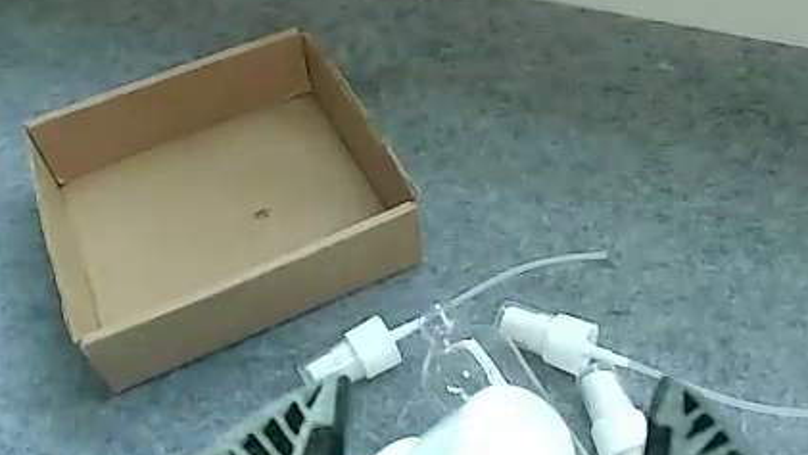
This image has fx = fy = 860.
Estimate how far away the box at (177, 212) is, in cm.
39.4
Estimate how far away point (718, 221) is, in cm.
41.4
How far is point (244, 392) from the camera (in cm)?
37.4
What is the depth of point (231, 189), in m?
0.452
